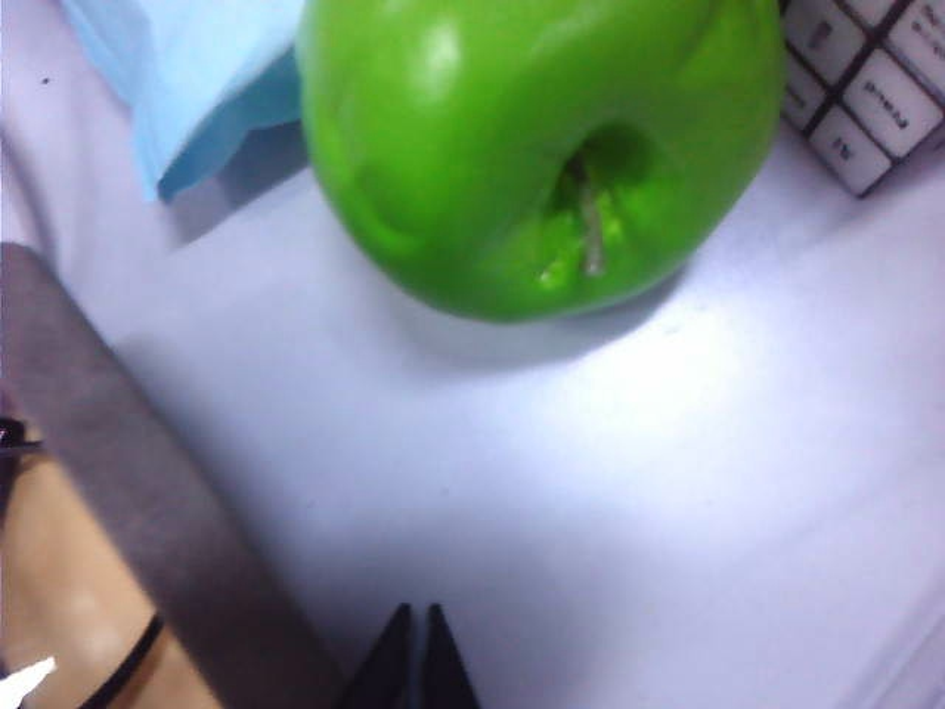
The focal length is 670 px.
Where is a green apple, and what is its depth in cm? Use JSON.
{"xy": [547, 149], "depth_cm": 9.1}
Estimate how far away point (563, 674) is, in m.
0.14
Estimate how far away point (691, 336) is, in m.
0.15
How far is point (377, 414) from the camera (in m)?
0.15
